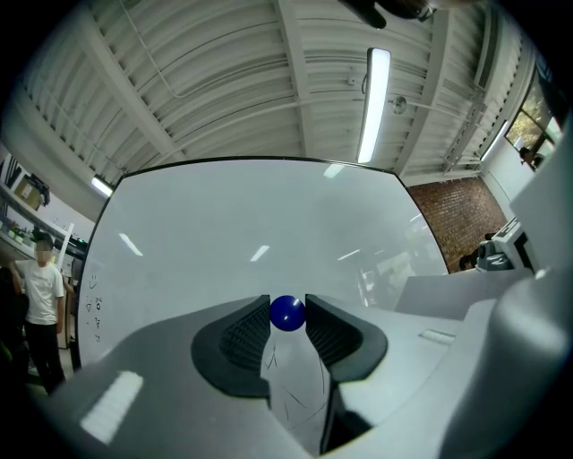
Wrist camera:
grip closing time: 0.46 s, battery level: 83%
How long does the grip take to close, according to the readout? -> 0.46 s
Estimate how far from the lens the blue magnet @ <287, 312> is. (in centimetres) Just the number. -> 9.2
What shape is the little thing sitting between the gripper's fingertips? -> Round, like a ball
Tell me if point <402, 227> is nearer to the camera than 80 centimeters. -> Yep
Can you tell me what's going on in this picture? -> A wide fisheye view shows a black two-fingered gripper in front of a large whiteboard, in a room with a white beamed ceiling.
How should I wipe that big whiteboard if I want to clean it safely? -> Gently, with a soft cloth or eraser
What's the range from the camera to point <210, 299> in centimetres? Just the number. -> 20.3
